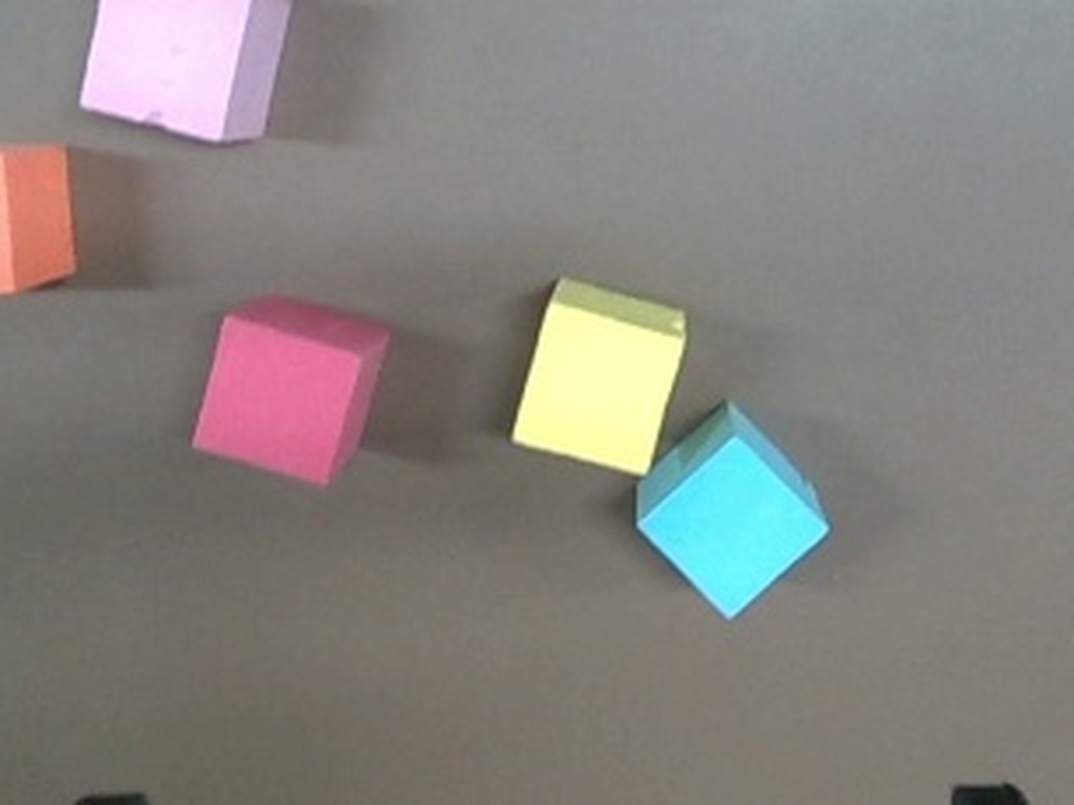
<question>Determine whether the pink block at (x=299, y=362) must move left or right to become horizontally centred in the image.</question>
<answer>right</answer>
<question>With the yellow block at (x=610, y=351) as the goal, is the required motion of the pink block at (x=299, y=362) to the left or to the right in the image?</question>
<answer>right</answer>
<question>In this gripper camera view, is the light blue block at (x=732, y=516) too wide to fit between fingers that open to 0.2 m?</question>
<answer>nope</answer>
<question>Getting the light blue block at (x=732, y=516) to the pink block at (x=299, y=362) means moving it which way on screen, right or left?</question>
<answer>left</answer>
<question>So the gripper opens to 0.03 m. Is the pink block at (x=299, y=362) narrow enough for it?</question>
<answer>nope</answer>
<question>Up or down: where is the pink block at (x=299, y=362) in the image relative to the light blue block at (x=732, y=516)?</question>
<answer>up</answer>
